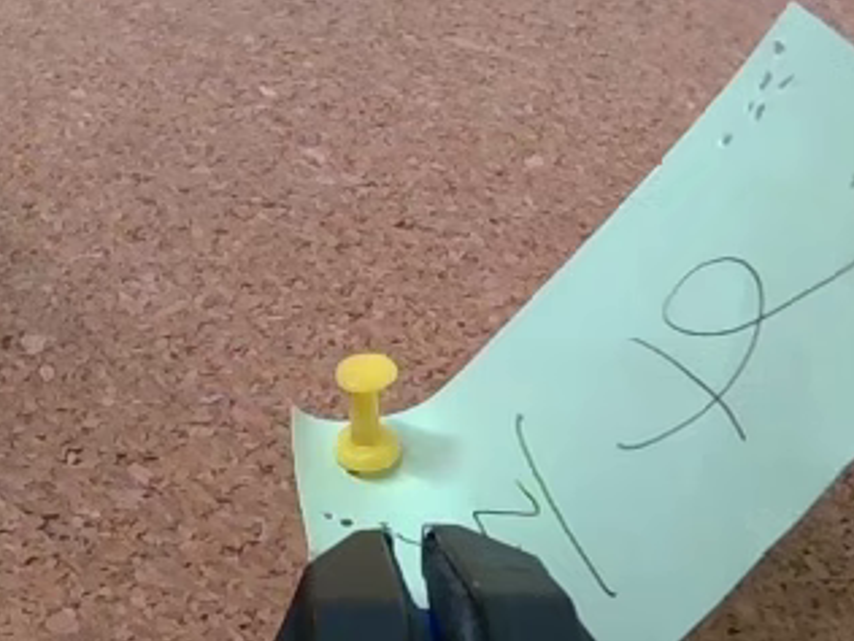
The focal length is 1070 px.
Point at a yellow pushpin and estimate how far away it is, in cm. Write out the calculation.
Location: (366, 453)
Edge pixels: (365, 355), (369, 474)
Size in pixels = √((369 − 365)² + (474 − 355)²) = 119 px
Real size ≈ 1.4 cm
Depth = focal length × real size / size in pixels = 1070 × 1.4 / 119 = 12.6 cm
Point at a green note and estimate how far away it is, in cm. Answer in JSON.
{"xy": [831, 239], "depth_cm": 8.9}
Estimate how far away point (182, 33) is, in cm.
21.3
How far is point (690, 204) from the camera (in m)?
0.104
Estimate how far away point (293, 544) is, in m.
0.117
